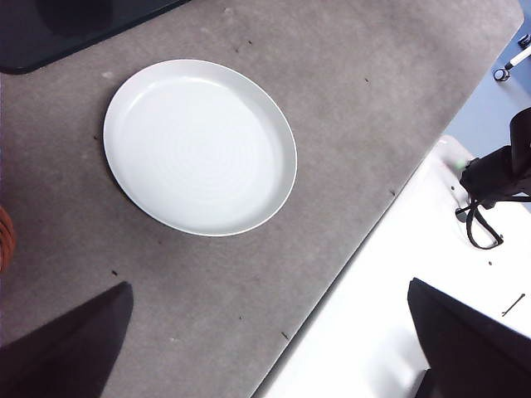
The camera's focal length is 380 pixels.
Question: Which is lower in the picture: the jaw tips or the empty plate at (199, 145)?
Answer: The jaw tips

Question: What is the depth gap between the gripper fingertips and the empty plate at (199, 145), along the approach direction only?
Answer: ~0.266 m

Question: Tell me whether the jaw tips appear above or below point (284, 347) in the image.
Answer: Above

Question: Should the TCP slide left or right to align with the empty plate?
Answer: Left

